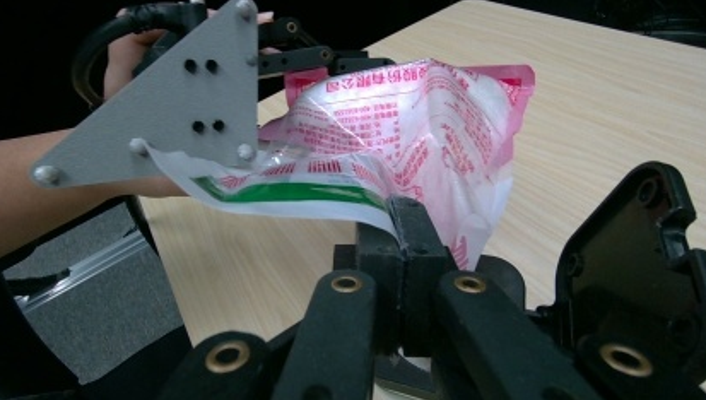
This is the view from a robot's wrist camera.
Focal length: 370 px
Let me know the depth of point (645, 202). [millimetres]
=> I'd say 120 mm.
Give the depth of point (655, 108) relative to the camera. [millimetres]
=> Roughly 361 mm.
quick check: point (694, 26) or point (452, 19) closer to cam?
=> Point (452, 19) is the nearer one.
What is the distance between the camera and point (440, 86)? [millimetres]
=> Roughly 163 mm.
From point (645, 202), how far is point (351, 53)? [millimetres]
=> Best guess: 162 mm.
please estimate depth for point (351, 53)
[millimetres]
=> Point (351, 53) sits about 217 mm away.
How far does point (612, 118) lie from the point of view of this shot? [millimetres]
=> The depth is 363 mm.
